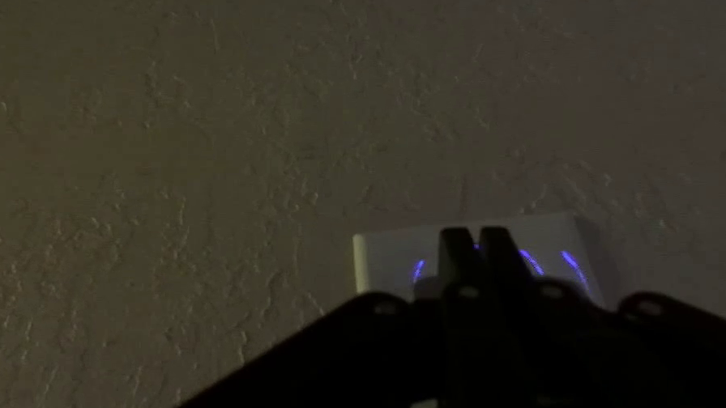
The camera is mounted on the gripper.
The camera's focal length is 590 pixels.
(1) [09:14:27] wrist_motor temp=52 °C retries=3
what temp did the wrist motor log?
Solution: The wrist motor logged 52 °C.
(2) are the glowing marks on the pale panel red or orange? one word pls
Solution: Blue
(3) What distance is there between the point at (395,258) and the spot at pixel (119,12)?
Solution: 8.1 in
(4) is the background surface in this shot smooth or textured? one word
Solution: Textured
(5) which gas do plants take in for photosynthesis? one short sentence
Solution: Plants take in carbon dioxide for photosynthesis.
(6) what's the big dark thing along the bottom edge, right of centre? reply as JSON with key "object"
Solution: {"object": "robot gripper"}
